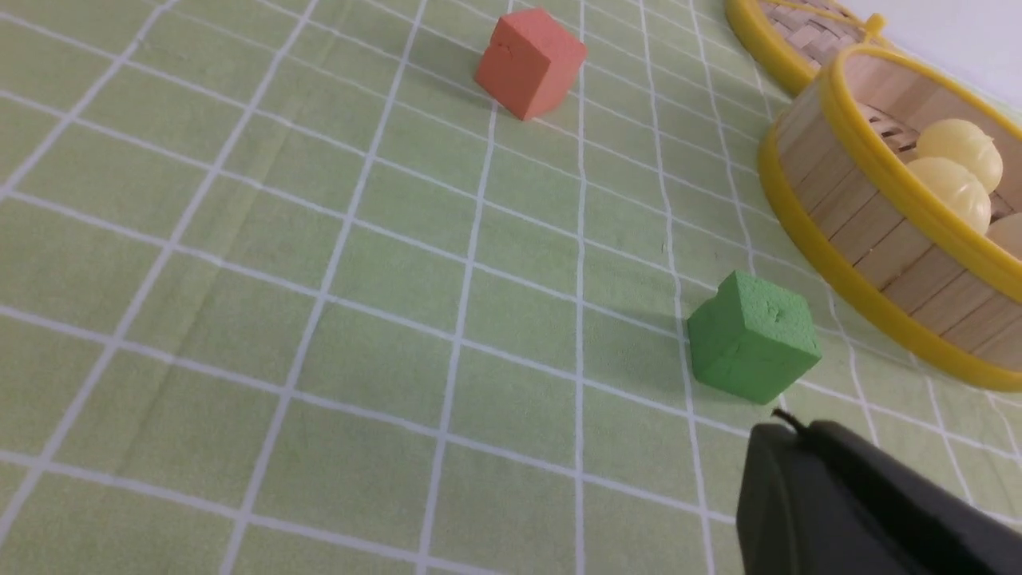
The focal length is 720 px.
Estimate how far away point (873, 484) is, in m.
0.10
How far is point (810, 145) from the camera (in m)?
0.39
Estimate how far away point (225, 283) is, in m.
0.22
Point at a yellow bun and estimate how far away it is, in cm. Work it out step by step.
Pixel: (948, 180)
Opposite edges: (923, 157), (989, 217)
Apparent size = √((989 - 923)² + (217 - 157)²) = 89 px
Physical size ≈ 4.6 cm
Depth = focal length × physical size / apparent size = 720 × 4.6 / 89 = 37.2 cm
